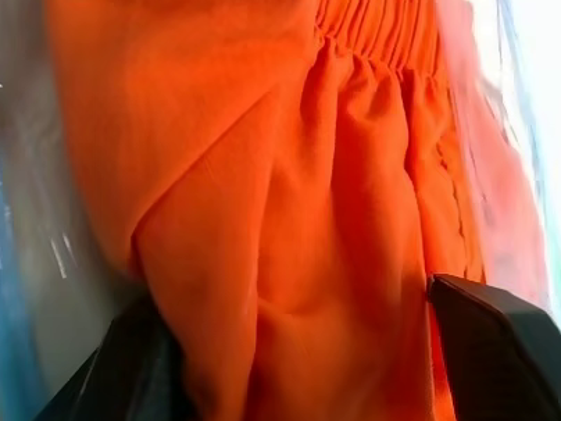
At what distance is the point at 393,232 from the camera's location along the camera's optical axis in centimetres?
10.1

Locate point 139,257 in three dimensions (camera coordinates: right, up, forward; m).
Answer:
(-0.020, -0.007, 0.078)

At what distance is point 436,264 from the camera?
112 mm

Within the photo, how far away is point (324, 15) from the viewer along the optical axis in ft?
0.356

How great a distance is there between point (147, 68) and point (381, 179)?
0.160ft

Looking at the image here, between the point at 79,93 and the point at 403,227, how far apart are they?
0.061m

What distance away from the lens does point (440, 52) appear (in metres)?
0.144

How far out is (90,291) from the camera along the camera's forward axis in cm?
8.2

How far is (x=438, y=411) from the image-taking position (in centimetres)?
9.7

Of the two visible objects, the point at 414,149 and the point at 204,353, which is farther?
the point at 414,149

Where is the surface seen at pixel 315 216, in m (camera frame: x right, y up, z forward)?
(0.006, -0.001, 0.094)

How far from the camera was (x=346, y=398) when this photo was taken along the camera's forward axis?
0.282ft

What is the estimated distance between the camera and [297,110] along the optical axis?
0.098m

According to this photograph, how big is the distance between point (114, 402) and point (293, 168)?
0.156 ft

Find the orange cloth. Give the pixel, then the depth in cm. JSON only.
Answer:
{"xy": [263, 122], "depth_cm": 8.4}

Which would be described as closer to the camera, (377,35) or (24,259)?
(24,259)
